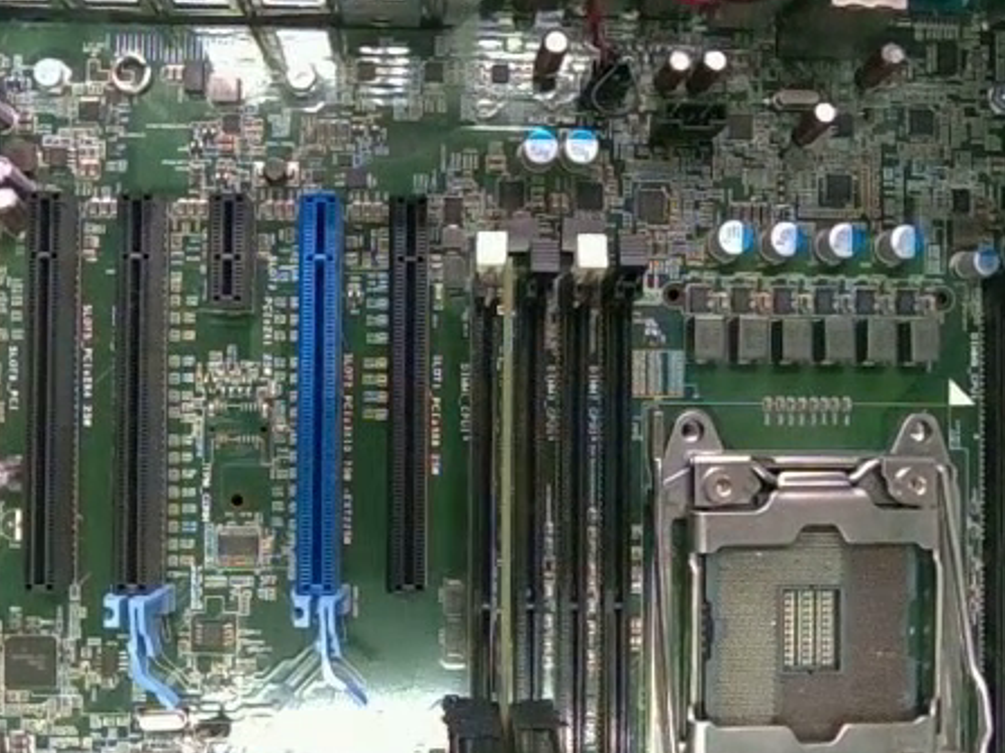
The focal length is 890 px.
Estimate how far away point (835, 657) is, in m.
0.211
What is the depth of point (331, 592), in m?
0.201
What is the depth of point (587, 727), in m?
0.209
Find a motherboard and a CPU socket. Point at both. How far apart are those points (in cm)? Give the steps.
Motherboard: at (349, 380), depth ≈ 21.0 cm
CPU socket: at (812, 666), depth ≈ 21.0 cm
Offset across the image ≈ 13.0 cm
Depth offset = 21.0 − 21.0 = 0.0 cm
Total distance = √(offset across the image² + depth offset²) = √(13.0² + 0.0²) = 13.0 cm
